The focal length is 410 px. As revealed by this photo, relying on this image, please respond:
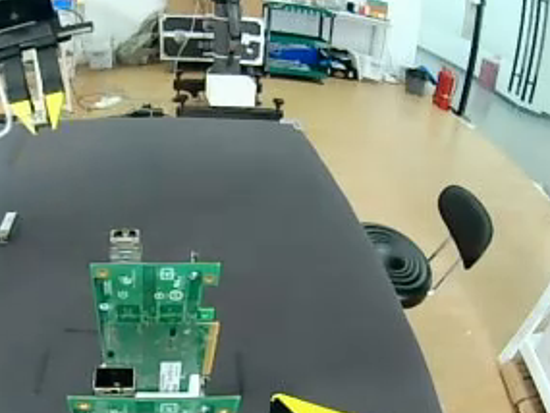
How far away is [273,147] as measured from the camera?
676mm

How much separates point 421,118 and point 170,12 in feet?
7.86

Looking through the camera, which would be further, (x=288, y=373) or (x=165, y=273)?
(x=288, y=373)

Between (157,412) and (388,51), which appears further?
(388,51)

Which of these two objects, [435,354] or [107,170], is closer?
[107,170]

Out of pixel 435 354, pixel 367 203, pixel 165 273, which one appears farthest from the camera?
pixel 367 203

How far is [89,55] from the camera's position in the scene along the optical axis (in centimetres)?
328.2

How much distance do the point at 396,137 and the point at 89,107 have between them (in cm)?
220.1

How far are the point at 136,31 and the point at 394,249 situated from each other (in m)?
3.21

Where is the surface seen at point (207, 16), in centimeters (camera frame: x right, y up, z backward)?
(-45.1, 159.7, -313.8)

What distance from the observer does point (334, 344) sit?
14.11 inches

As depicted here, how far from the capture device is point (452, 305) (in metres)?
1.57

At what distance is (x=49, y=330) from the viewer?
301 millimetres

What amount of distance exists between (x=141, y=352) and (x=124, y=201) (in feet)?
0.98

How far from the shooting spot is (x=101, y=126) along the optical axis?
2.162ft

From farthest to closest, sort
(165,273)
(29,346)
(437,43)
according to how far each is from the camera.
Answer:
(437,43), (29,346), (165,273)

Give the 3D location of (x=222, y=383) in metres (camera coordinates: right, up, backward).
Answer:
(-0.036, -0.139, -0.301)

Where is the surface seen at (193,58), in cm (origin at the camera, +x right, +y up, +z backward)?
(-57.4, 118.3, -306.7)

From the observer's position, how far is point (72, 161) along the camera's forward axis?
0.55 meters

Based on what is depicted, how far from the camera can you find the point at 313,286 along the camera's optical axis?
41.7 cm

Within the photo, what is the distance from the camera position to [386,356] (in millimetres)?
357

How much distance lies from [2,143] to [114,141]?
199 millimetres

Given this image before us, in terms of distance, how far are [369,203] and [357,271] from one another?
1.69 metres
